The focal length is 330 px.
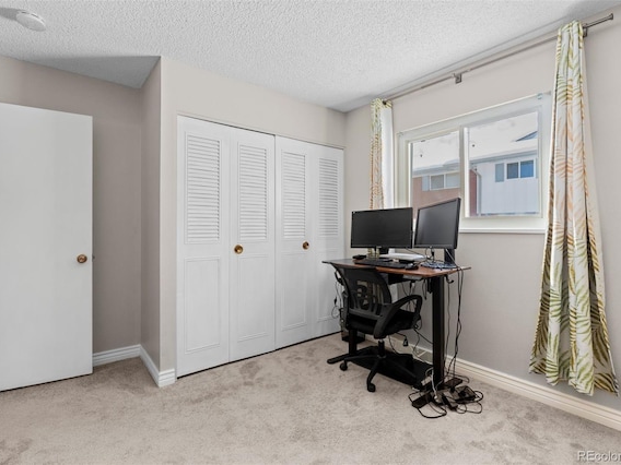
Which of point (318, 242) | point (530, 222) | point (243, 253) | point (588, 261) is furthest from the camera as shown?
point (318, 242)

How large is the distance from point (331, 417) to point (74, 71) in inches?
128

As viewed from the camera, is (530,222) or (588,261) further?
(530,222)

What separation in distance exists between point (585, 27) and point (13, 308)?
4181 mm

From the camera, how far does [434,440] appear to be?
5.96 feet

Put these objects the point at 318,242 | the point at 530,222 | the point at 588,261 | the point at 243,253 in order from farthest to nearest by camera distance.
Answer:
the point at 318,242
the point at 243,253
the point at 530,222
the point at 588,261

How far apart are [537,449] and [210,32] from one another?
3.08m

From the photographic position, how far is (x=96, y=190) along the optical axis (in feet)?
9.00

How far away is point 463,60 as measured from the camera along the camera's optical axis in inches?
101

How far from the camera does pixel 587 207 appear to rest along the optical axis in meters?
2.01

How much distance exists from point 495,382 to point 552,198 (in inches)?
54.2

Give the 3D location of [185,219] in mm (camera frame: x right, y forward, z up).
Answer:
(-984, 2535, 99)

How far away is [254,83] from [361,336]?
2.65 m

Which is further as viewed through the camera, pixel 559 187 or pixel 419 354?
pixel 419 354

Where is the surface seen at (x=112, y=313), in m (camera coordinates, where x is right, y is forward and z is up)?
(-1.75, 2.83, -0.72)

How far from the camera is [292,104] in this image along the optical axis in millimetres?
3206

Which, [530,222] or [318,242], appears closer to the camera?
[530,222]

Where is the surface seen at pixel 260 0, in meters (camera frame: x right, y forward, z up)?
(-0.28, 1.83, 1.30)

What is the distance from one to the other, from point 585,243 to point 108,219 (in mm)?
3480

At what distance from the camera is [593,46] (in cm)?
206

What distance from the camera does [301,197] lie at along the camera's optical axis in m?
3.28

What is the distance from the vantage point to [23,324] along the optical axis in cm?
229

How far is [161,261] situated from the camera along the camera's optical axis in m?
2.41
